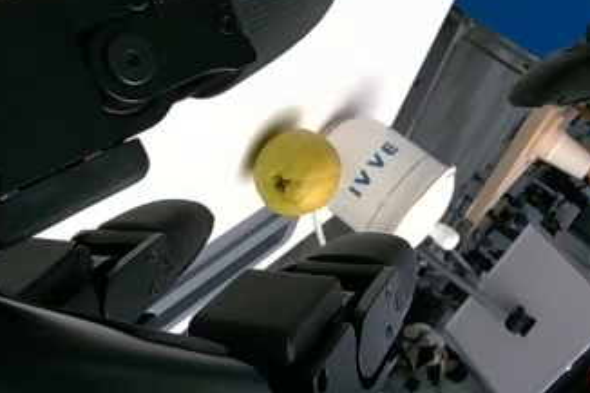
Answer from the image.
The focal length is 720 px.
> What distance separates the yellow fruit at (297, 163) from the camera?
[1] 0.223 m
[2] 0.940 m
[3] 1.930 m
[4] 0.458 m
[4] 0.458 m
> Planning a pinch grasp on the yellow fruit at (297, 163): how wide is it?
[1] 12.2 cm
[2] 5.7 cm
[2] 5.7 cm
